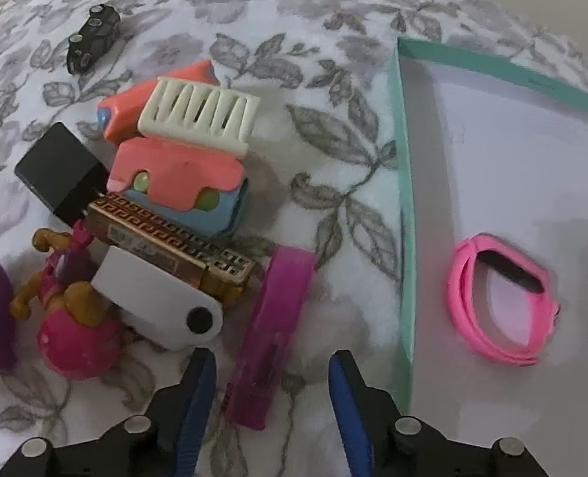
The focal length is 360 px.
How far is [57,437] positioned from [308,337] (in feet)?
0.449

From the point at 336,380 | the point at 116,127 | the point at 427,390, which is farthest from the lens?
the point at 116,127

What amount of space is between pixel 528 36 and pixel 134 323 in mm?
390

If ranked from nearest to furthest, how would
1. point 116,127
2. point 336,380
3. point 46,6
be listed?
point 336,380 → point 116,127 → point 46,6

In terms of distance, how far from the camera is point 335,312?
0.154 m

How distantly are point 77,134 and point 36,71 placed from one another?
12.9 centimetres

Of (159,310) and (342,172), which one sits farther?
(342,172)

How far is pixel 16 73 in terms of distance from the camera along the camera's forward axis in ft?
0.784

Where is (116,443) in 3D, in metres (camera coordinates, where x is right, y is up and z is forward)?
(-0.039, -0.046, 0.063)

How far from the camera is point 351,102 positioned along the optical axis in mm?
200

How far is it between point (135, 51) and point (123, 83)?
3.9cm

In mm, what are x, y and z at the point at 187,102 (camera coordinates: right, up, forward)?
(-46, 61, 145)

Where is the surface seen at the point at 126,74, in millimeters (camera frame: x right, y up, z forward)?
(-118, 121, 218)

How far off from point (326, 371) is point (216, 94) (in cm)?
13.1

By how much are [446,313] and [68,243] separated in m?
0.178

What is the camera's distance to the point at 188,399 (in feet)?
0.274

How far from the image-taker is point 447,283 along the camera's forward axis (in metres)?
0.155

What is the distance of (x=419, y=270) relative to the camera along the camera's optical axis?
158 mm

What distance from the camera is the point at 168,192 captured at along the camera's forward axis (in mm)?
155

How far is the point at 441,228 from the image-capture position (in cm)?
16.5

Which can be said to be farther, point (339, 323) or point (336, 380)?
point (339, 323)

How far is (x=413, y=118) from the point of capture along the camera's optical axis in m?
0.192

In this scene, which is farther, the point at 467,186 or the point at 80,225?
the point at 467,186
